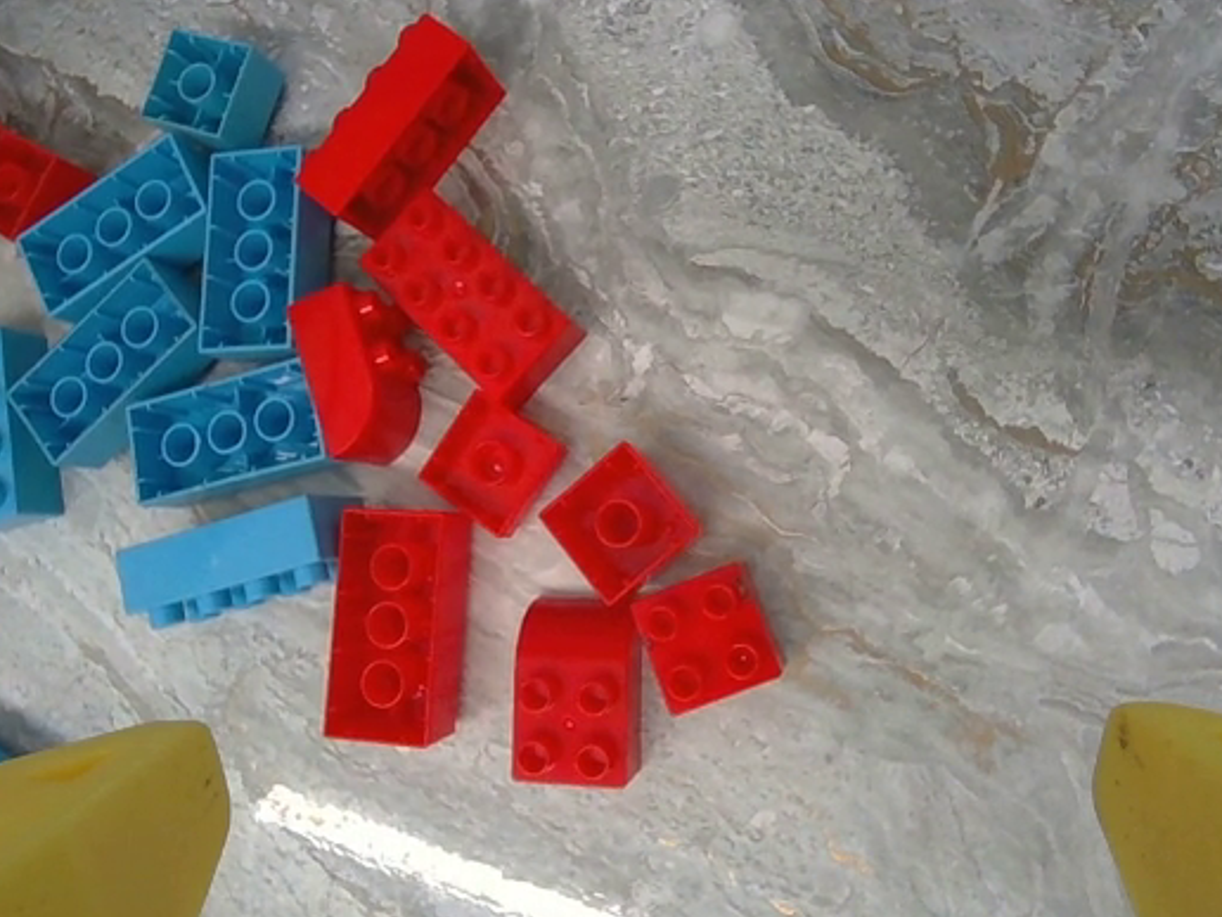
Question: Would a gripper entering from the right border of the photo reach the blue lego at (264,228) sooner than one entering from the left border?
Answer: no

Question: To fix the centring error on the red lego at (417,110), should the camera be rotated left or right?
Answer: left

